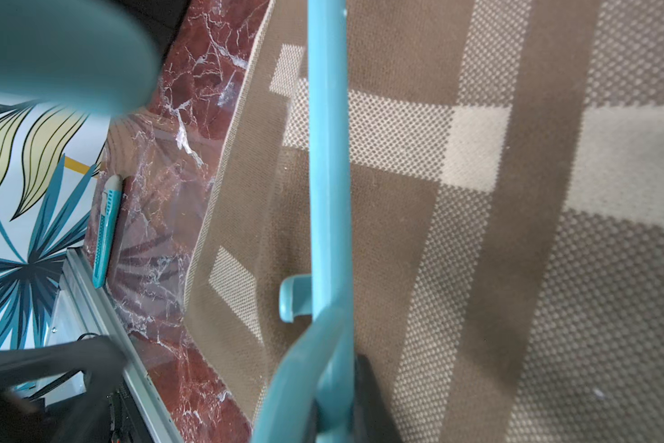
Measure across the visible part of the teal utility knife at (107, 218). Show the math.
Physical size ≈ 16.0 cm
Edge pixels: (95, 288), (116, 175)
Size in the image = sqrt((116 - 95)^2 + (288 - 175)^2) = 115 px
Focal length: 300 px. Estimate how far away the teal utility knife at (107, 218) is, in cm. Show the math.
Depth = focal length * physical size / size in the image = 300 * 16.0 / 115 = 41.7 cm
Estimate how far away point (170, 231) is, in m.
0.346
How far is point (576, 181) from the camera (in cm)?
10.4
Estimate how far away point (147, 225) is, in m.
0.383
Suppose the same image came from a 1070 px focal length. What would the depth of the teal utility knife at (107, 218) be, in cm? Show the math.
Depth = focal length * physical size / size in the image = 1070 * 16.0 / 115 = 148.9 cm
